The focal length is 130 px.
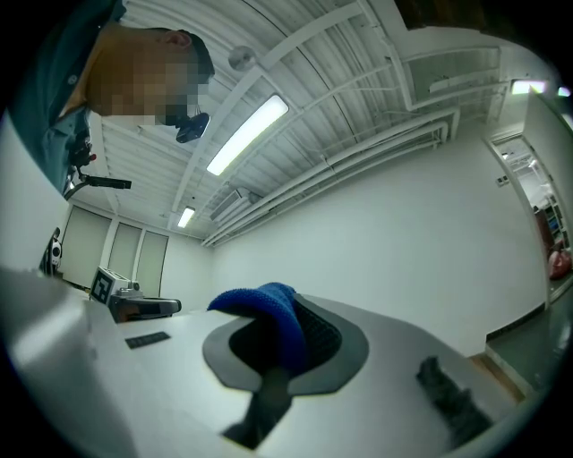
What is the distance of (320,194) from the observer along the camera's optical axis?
2.03 metres

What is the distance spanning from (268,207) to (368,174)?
162.2 centimetres

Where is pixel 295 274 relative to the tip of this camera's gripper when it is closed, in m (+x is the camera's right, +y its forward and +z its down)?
(0.097, 1.843, 0.600)

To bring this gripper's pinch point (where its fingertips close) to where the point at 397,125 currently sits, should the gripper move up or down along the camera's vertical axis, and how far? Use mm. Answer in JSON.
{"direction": "up", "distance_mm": 1126}

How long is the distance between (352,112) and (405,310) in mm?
2174

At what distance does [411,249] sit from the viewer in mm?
1082

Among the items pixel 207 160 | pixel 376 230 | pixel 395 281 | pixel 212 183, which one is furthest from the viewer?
pixel 212 183

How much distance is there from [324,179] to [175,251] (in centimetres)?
452.2

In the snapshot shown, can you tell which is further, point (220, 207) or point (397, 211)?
point (220, 207)

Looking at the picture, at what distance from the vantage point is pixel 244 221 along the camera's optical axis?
2.69 m

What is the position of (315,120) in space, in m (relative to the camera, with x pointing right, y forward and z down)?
(0.296, 1.286, -1.271)

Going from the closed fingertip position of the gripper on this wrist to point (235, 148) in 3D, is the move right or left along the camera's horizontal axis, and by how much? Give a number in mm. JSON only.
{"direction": "left", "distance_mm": 550}

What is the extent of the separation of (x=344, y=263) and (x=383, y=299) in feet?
1.94

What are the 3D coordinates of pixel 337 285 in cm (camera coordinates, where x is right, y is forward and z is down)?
(57.7, 150.1, 66.6)

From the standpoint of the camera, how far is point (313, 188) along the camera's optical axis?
198.4 cm

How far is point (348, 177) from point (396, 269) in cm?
134.4

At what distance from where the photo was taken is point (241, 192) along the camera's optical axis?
218.3cm

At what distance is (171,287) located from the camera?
2974 mm

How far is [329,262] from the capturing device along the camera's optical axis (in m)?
1.65

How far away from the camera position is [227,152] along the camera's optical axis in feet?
4.10

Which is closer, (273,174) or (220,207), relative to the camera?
(273,174)

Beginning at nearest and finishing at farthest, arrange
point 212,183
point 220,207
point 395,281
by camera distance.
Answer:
point 395,281, point 212,183, point 220,207

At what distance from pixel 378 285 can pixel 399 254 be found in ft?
1.30

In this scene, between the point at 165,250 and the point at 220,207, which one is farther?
the point at 165,250

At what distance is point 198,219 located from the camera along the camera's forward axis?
3.20 m

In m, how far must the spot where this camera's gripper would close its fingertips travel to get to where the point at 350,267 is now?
1.58

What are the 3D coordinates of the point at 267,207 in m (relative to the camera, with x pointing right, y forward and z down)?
(-0.387, 2.268, -0.400)
